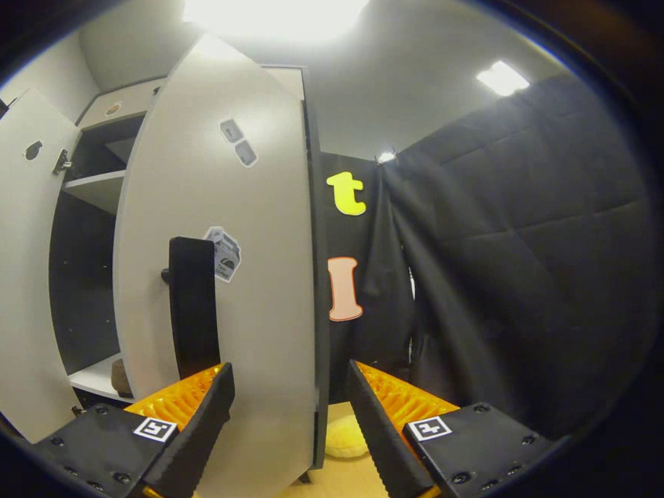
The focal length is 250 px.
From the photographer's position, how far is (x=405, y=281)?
112.1cm

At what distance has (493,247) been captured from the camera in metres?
0.709

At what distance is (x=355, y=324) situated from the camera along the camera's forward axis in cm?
105.8

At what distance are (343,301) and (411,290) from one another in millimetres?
341

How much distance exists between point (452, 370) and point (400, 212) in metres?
0.845

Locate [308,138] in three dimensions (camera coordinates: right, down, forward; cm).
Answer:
(-3.0, -20.3, 35.5)

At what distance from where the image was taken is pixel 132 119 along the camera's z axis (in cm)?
31.5

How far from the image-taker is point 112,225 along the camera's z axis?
45.3 cm

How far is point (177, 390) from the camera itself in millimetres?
85

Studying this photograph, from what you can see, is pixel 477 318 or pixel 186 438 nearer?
pixel 186 438

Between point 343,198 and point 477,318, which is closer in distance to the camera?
point 477,318

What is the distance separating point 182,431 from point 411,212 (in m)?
1.166

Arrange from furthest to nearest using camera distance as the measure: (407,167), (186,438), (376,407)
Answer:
(407,167), (376,407), (186,438)

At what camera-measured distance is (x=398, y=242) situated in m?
1.176

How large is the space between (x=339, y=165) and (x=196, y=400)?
52.16 inches

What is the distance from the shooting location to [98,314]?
357 millimetres

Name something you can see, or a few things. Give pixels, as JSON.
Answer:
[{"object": "handle", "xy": [192, 305]}]

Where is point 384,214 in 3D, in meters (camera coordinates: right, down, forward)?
(0.275, -0.202, 1.225)
